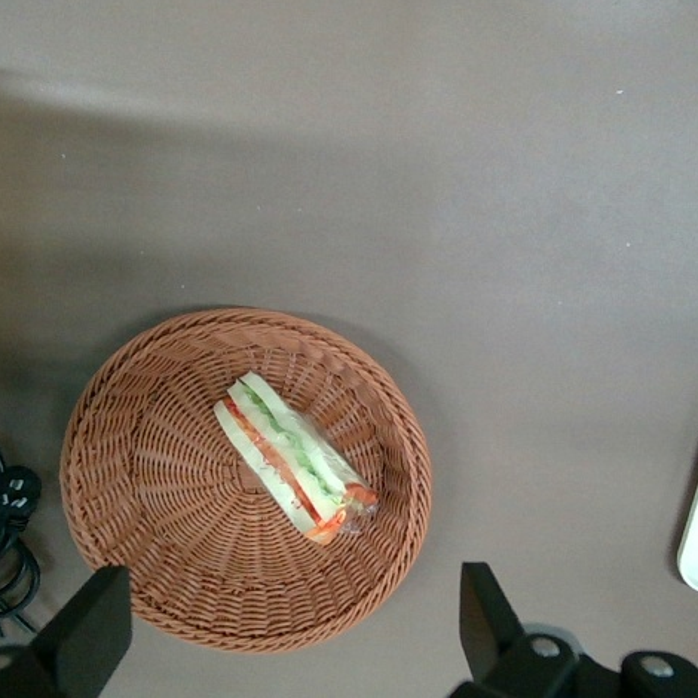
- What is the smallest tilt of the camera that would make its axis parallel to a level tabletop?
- 80°
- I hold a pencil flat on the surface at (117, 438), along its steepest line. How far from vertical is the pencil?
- 33°
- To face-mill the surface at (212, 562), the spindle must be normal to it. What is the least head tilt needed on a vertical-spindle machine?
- 2°
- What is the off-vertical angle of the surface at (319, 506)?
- 51°
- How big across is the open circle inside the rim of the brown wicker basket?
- 27.4cm
